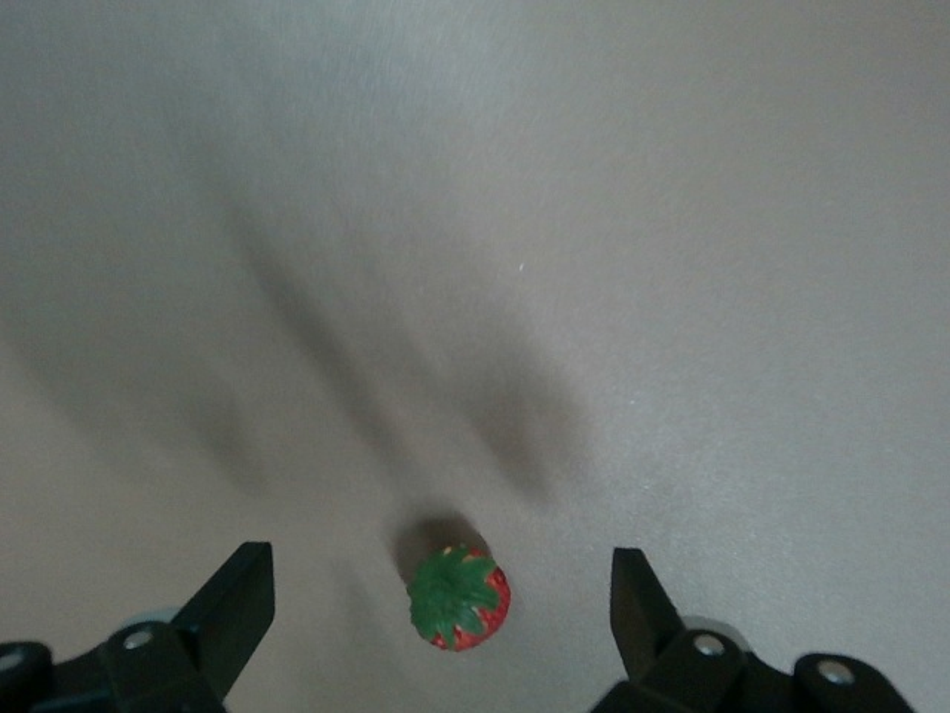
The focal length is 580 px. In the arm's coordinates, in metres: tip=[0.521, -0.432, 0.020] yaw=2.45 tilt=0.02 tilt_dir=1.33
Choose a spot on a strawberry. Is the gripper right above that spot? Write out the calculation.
Strawberry: at (460, 593)
Spot straight below the gripper: (446, 555)
Offset right in the picture ~ 0.004 m
Offset up in the picture ~ -0.008 m
Picture right, in the arm's axes = (cos(yaw), sin(yaw)) = (cos(2.45), sin(2.45)) = (-0.770, 0.638)
Picture up, in the arm's axes = (-sin(yaw), cos(yaw)) = (-0.638, -0.770)
Move = offset right * picture right + offset up * picture up = 0.004 * (-0.770, 0.638) + (-0.008) * (-0.638, -0.770) = (0.002, 0.009) m
New position = tip + move = (0.521, -0.432) + (0.002, 0.009) = (0.523, -0.423) m
Distance to move = sqrt(0.002**2 + 0.009**2) = 0.009 m
Lined up (within 0.02 m)? 0.009 < 0.02, so yes
